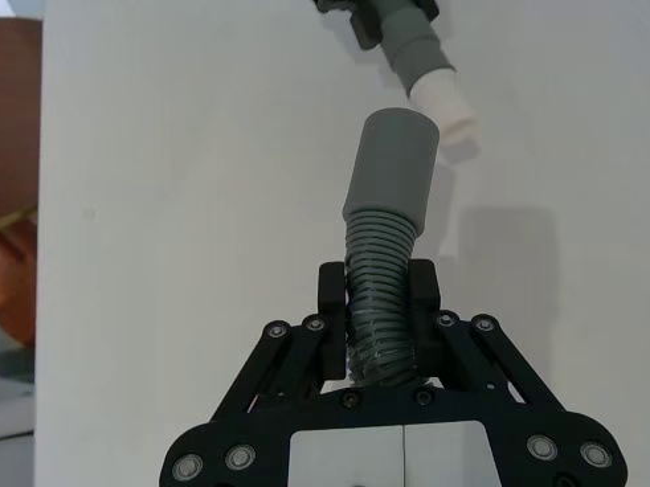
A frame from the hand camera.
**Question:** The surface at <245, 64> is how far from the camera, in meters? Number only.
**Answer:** 0.350

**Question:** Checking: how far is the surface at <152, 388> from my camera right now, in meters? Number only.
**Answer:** 0.247

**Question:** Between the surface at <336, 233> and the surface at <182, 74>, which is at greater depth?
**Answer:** surface at <182, 74>

